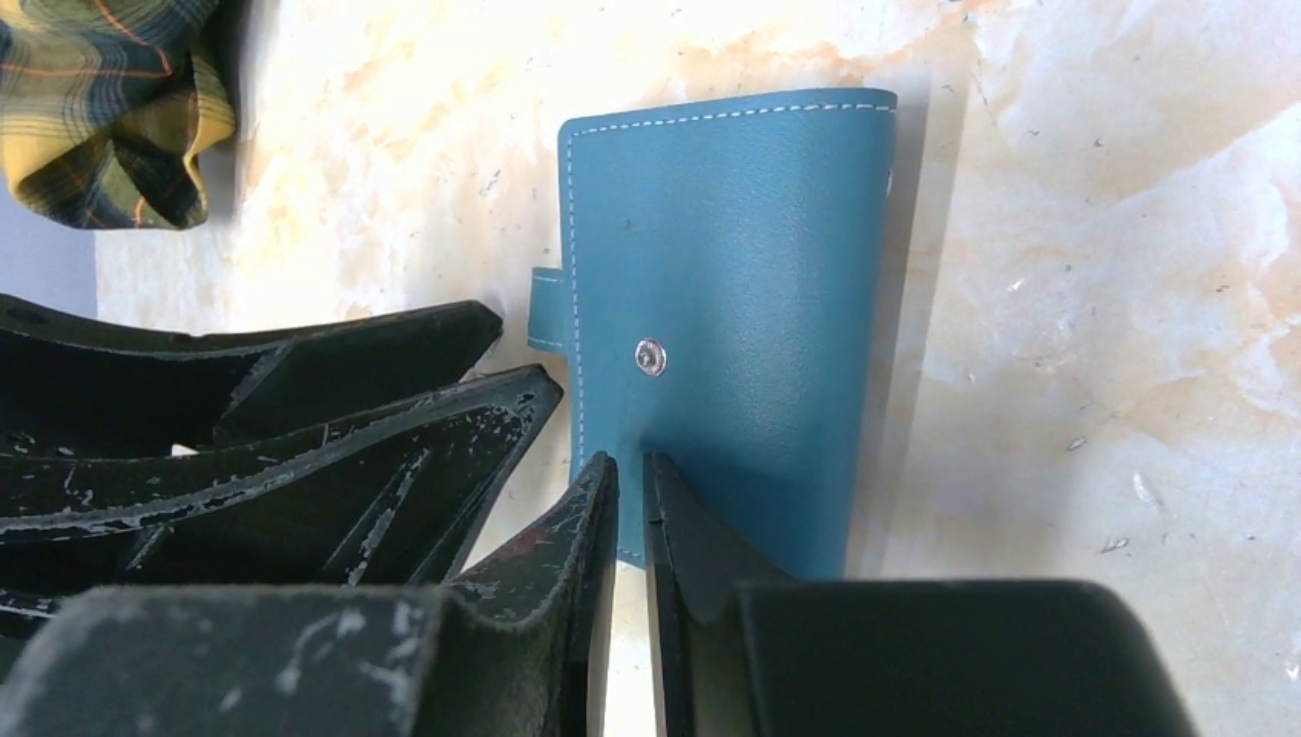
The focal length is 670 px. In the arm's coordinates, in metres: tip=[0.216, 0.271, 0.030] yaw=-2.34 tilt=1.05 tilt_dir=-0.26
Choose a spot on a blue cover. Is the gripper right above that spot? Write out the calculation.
Blue cover: pixel (724, 191)
Going straight down, the gripper lands at: (641, 463)
Offset right in the picture: about 0.028 m
Offset up in the picture: about 0.055 m
Picture right, in the arm's axes = (cos(yaw), sin(yaw)) = (cos(-2.34), sin(-2.34)) = (-0.696, -0.718)
Picture up, in the arm's axes = (-sin(yaw), cos(yaw)) = (0.718, -0.696)
Move = offset right * picture right + offset up * picture up = 0.028 * (-0.696, -0.718) + 0.055 * (0.718, -0.696) = (0.020, -0.058) m
Target = tip + move = (0.216, 0.271) + (0.020, -0.058) = (0.236, 0.213) m
Distance to move = sqrt(0.020^2 + (-0.058)^2) = 0.061 m
Lined up (within 0.02 m)? 0.061 >= 0.02, so no
